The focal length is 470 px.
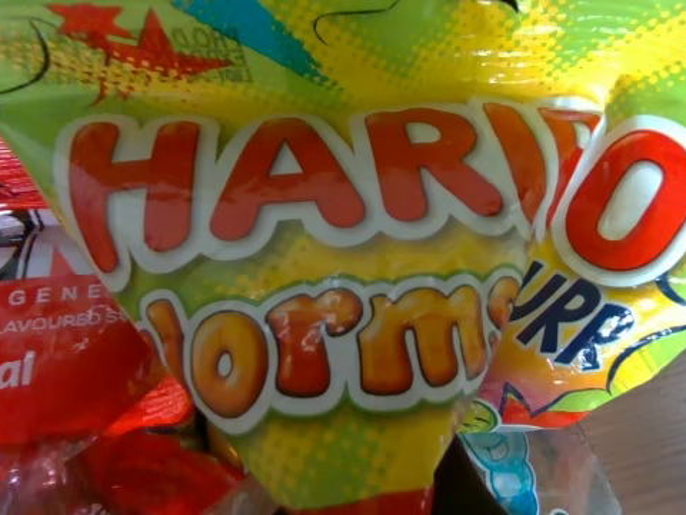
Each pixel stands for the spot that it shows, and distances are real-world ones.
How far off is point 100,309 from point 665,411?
0.848ft

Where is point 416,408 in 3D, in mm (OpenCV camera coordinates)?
(10, 20, 59)

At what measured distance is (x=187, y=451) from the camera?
14.8 centimetres

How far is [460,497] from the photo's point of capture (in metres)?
0.056

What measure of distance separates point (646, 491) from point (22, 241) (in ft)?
0.944

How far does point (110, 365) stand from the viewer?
0.368ft

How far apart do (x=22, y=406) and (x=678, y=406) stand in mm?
275

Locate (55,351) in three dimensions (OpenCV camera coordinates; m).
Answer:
(-0.062, 0.020, 0.107)

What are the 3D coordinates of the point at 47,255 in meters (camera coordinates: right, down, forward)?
(-0.068, 0.000, 0.114)

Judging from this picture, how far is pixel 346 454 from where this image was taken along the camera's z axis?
58 mm

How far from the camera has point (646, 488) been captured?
0.741 feet

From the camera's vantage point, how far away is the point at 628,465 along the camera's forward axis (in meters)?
0.222

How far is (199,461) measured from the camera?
0.148m

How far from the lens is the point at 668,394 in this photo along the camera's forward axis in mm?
223

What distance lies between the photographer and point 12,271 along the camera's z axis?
111 mm
